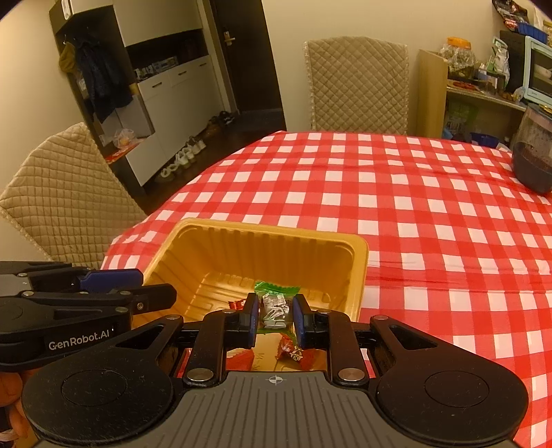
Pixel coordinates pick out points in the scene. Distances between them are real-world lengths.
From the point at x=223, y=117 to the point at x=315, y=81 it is 212.4 cm.
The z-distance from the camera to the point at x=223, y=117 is 274.9 cm.
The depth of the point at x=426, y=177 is 37.1 cm.
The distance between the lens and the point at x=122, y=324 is 10.9 cm.
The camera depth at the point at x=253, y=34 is 222.5 cm.
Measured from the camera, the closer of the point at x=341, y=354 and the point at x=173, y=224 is the point at x=341, y=354.
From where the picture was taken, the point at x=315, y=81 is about 92.3 cm away.
